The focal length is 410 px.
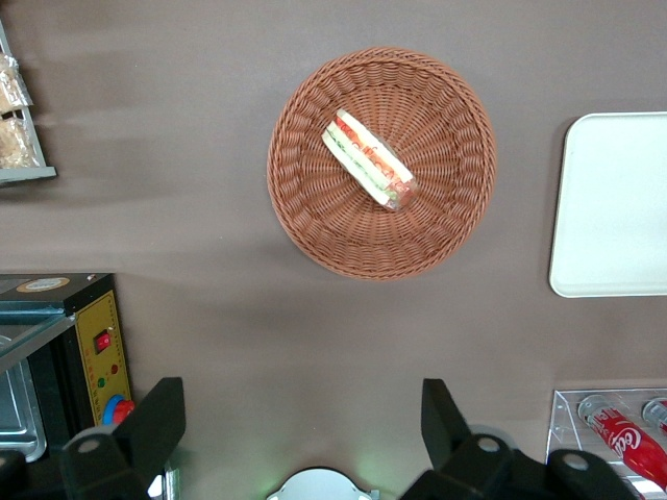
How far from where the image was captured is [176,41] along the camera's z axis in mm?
530

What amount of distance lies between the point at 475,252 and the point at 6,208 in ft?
2.273

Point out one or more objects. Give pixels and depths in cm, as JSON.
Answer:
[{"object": "basket", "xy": [314, 208], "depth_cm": 57.3}, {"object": "sandwich", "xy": [370, 158], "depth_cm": 47.5}, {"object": "tray", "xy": [615, 203], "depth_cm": 58.1}]

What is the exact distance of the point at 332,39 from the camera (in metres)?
0.529

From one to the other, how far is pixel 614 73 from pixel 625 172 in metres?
0.135

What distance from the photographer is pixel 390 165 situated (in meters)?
0.459

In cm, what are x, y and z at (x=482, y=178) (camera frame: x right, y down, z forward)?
(18.9, -9.9, 52.2)

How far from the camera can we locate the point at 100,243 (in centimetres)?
60.0

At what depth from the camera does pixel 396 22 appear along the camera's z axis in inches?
20.60

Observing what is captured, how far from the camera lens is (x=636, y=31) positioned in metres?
0.525

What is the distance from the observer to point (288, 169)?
541 millimetres

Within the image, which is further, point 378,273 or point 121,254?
point 121,254

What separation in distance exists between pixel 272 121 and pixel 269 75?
0.059m

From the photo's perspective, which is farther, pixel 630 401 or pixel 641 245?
pixel 630 401

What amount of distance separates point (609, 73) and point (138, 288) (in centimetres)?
73.6

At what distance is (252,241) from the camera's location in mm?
599

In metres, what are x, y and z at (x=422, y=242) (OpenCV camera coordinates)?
(0.122, -0.019, 0.570)

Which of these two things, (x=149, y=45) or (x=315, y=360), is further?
(x=315, y=360)
